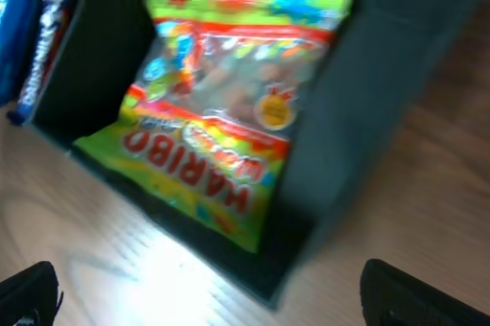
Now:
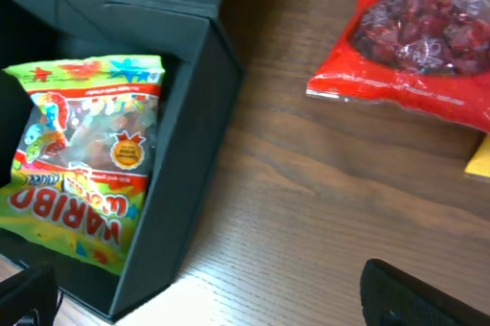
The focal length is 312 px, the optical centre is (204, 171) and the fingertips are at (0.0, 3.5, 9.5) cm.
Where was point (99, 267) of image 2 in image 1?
[225, 237]
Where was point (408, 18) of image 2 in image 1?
out of view
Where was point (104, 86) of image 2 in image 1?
[257, 25]
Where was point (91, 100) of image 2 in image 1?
[237, 39]
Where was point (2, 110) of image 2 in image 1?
[124, 36]
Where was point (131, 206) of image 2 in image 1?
[268, 174]
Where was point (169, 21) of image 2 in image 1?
out of view
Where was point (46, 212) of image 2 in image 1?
[161, 161]
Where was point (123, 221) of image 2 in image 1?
[256, 188]
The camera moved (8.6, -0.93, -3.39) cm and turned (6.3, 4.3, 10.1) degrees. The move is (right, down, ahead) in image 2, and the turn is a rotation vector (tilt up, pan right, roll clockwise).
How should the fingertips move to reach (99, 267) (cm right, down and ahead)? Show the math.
Match in image 1: (225, 237)
Lens distortion: small
With the camera's turn undone = (225, 237) rotated by (-6.3, -4.3, -10.1) degrees = (217, 271)
Parallax in x = 217 - 99 = 118 px
Pixels from centre = 217 - 204 = 13 px
Depth = (focal length · move right - pixels from centre · move ahead) / parallax = (312 · 8.6 - 13 · (-3.39)) / 118 = (2683.2 - (-44.07)) / 118 = 2727.27 / 118 = 23.1 cm
Right of the camera = (x - centre x) · depth / focal length = (99 - 204) · 23.1 / 312 = -7.8 cm
Down from the camera = (y - centre y) · depth / focal length = (267 - 171) · 23.1 / 312 = 7.1 cm
Offset = (right, down, depth) - fingertips = (-7.8, 7.1, 23.1) - (0.0, 3.5, 9.5) = (-7.8, 3.6, 13.6) cm
Would the fingertips close on that exact spot? no
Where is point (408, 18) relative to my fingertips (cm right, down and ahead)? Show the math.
Match in image 1: out of view, so can't triangulate
Depth by eye ≈ 18.1 cm
Right of the camera ≈ 12.0 cm
Down from the camera ≈ -9.0 cm
Offset = (right, down, depth) - fingertips = (12.0, -9.0, 18.1) - (0.0, 3.5, 9.5) = (12.0, -12.5, 8.6) cm
Would the fingertips close on that exact spot? no
